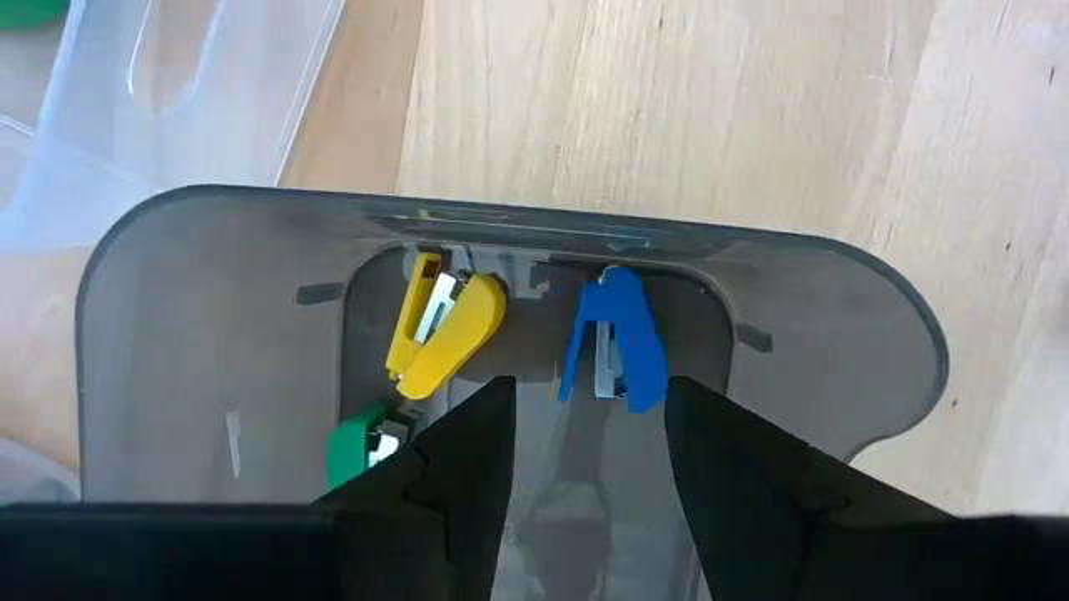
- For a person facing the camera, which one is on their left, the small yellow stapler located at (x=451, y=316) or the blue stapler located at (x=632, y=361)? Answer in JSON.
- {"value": "the blue stapler"}
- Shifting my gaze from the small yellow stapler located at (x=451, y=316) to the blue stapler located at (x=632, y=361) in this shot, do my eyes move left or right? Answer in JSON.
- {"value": "right"}
